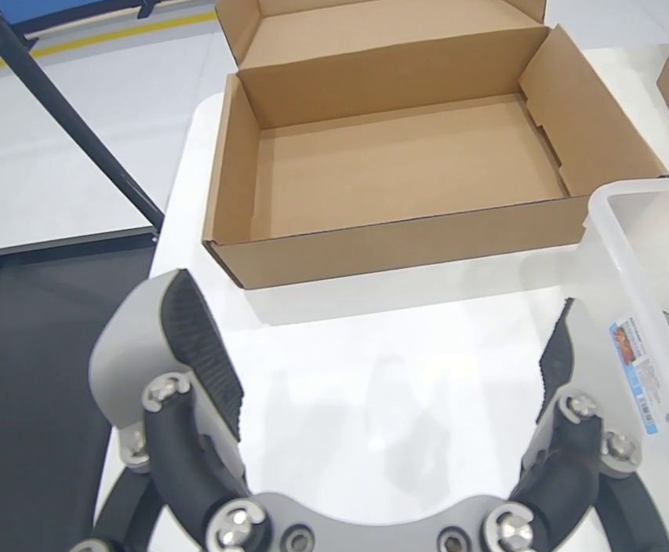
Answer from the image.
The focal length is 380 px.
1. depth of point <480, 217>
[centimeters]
25.7 cm
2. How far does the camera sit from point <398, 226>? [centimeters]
25.8 cm
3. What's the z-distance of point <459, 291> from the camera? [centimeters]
29.0 cm
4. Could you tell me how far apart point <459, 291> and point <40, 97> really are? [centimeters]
48.2 cm
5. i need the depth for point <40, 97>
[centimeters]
40.9 cm
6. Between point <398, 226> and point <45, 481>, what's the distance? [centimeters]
49.8 cm
